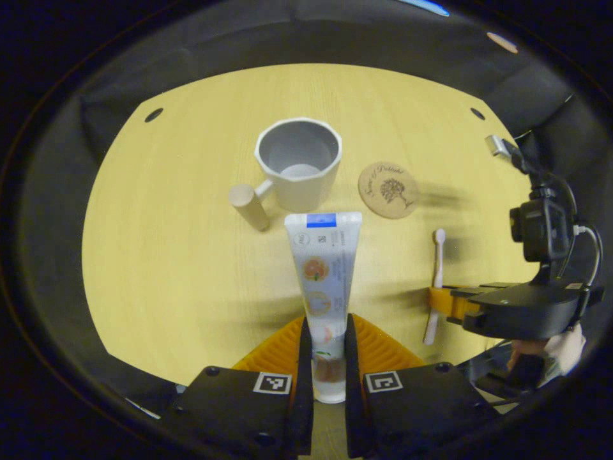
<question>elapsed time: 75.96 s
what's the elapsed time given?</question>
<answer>The elapsed time is 75.96 s.</answer>
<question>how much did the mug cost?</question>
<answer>can't tell from the photo</answer>
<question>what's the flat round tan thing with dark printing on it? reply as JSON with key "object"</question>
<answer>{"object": "coaster"}</answer>
<question>Guess how far the toothbrush @ column 438, row 278 is from the lens. Reply in plain English.</question>
<answer>The toothbrush @ column 438, row 278 is at a depth of 23.5 centimetres.</answer>
<question>How far is it from the light wooden desktop @ column 168, row 255 over to the white cup @ column 297, row 163? Reply in plain English.</question>
<answer>Straight-line distance, the light wooden desktop @ column 168, row 255 to the white cup @ column 297, row 163: 24.9 centimetres.</answer>
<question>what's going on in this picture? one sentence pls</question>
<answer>A gripper with orange fingers is at a light wooden table holding a white tube, with a mug, a round coaster and a second gripper also in view.</answer>
<question>Guess how far the light wooden desktop @ column 168, row 255 is from the lens. Reply in plain English.</question>
<answer>Measured from the camera, the light wooden desktop @ column 168, row 255 is 25.3 centimetres away.</answer>
